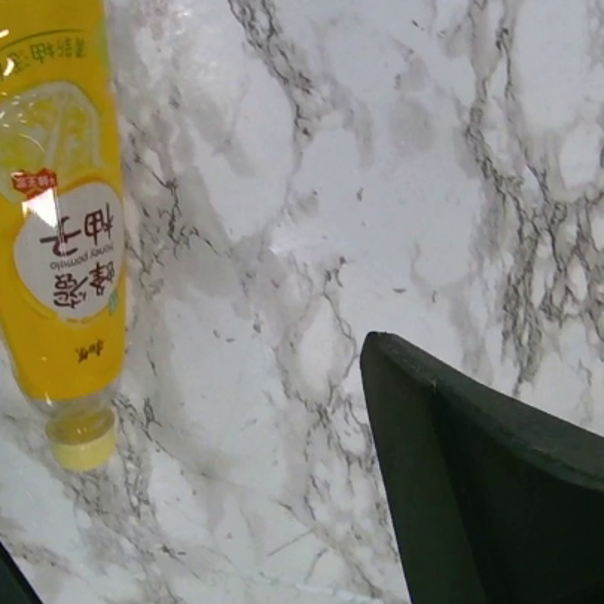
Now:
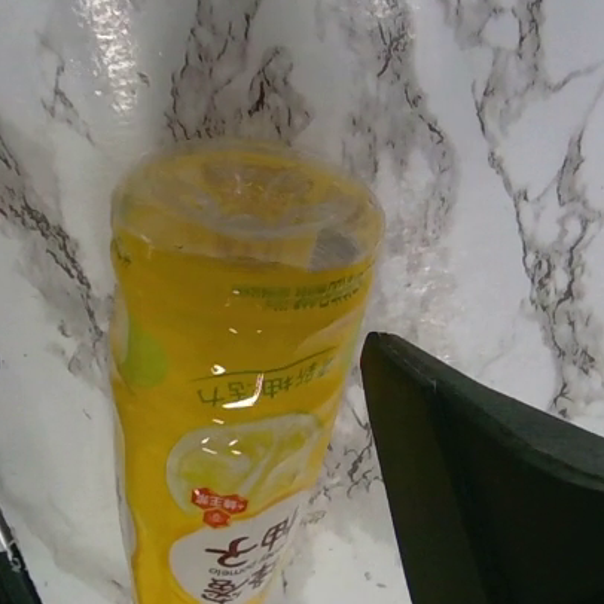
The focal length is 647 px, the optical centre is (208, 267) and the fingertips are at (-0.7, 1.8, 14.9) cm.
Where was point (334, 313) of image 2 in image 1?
out of view
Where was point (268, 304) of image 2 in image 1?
out of view
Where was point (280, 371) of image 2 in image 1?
[40, 36]
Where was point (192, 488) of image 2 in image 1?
[11, 173]
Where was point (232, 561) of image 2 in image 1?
[65, 248]
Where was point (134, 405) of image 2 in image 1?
out of view
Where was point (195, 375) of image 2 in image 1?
out of view
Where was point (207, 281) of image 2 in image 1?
out of view
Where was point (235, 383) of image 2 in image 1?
[11, 54]
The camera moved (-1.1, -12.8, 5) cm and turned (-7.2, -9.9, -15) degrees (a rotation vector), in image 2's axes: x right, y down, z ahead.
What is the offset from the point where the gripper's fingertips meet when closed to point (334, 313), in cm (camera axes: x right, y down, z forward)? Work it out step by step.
In image 1: out of view, so can't triangulate
Estimated depth ≈ 14.5 cm
Right of the camera = (x - centre x) * depth / focal length = (334 - 208) * 14.5 / 647 = 2.8 cm
Down from the camera = (y - centre y) * depth / focal length = (313 - 267) * 14.5 / 647 = 1.0 cm
Offset = (right, down, depth) - fingertips = (2.8, 1.0, 14.5) - (-0.7, 1.8, 14.9) = (3.5, -0.8, -0.4) cm
Between the fingers? maybe
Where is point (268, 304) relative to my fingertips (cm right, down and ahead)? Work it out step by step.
In image 1: out of view, so can't triangulate
Estimated depth ≈ 13.7 cm
Right of the camera = (x - centre x) * depth / focal length = (268 - 208) * 13.7 / 647 = 1.3 cm
Down from the camera = (y - centre y) * depth / focal length = (304 - 267) * 13.7 / 647 = 0.8 cm
Offset = (right, down, depth) - fingertips = (1.3, 0.8, 13.7) - (-0.7, 1.8, 14.9) = (2.0, -1.0, -1.2) cm
Between the fingers? maybe
